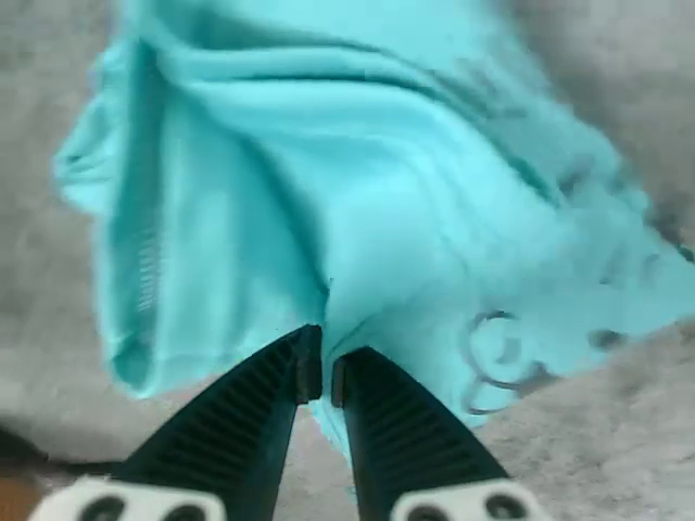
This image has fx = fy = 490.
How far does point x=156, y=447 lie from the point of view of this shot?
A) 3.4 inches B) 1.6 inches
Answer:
A)
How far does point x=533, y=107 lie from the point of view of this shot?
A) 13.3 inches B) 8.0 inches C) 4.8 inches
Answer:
C)
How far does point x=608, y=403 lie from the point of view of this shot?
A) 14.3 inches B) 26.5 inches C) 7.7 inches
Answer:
C)
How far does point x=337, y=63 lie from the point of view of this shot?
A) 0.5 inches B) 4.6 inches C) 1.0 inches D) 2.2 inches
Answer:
B)
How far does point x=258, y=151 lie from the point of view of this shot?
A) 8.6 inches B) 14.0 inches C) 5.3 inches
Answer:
C)
